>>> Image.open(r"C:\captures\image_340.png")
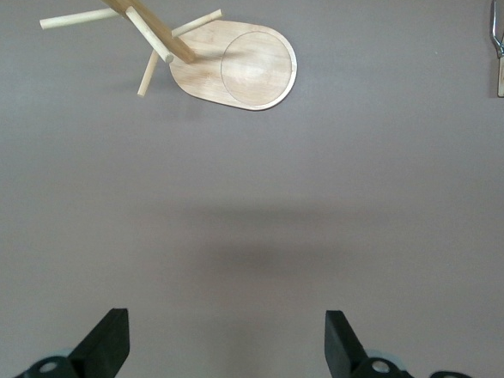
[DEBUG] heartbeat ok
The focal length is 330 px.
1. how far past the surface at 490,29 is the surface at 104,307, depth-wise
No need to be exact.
0.15 m
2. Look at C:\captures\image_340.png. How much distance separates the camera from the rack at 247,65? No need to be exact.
0.56 m
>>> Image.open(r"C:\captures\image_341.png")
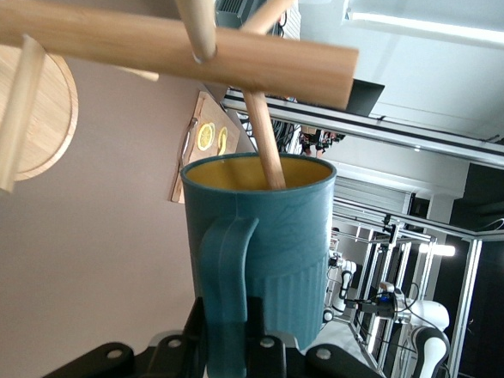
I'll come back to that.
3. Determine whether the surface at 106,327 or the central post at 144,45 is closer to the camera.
the central post at 144,45
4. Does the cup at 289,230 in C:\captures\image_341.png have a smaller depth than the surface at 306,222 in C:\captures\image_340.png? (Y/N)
Y
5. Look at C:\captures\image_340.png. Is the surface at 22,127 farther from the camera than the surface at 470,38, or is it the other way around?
the surface at 22,127
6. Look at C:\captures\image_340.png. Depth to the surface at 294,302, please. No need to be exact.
0.63 m
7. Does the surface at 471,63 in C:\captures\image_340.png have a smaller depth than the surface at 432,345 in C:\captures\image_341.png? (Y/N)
Y
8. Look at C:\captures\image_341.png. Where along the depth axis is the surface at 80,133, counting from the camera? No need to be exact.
0.39 m
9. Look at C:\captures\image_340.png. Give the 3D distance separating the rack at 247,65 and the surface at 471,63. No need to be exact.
0.36 m
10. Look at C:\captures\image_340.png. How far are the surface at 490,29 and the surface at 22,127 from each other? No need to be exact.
0.82 m
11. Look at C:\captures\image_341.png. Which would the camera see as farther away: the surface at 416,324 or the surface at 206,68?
the surface at 416,324
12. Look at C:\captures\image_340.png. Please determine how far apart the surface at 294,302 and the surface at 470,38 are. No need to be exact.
0.53 m
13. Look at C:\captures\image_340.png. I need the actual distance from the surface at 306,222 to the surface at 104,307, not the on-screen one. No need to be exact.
0.44 m
